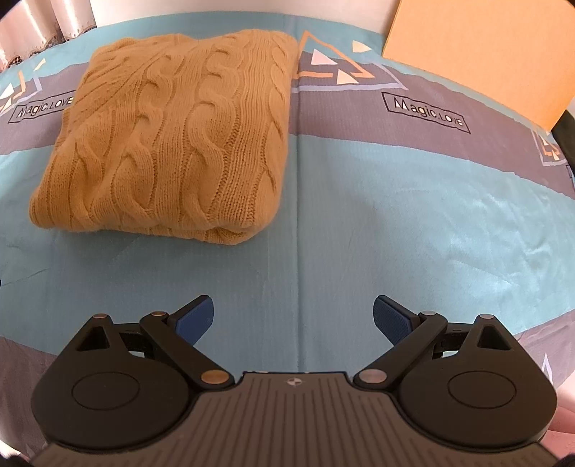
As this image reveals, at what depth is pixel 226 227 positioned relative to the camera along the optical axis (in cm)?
17.7

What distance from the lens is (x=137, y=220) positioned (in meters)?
0.17

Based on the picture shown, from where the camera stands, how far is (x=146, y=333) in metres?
0.07

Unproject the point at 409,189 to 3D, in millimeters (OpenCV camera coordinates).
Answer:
(126, -54, 270)

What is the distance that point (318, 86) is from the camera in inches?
12.27

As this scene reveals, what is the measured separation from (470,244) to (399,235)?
97mm

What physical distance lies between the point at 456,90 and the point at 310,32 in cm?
28.7

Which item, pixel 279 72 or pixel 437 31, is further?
pixel 437 31

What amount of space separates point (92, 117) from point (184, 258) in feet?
0.49

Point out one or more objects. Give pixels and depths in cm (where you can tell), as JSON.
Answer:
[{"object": "mustard cable-knit sweater", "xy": [179, 136]}, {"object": "orange board", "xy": [485, 53], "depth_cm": 31.0}]

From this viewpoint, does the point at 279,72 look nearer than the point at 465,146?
Yes

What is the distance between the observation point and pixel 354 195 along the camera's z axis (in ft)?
0.84

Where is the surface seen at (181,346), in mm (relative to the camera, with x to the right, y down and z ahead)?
(-33, 31, 69)

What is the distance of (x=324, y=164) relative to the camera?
26.6cm

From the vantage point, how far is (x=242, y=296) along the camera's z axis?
21.2 centimetres

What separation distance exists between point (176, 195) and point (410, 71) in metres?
0.43

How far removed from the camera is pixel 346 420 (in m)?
0.04

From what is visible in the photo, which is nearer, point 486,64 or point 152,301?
point 152,301
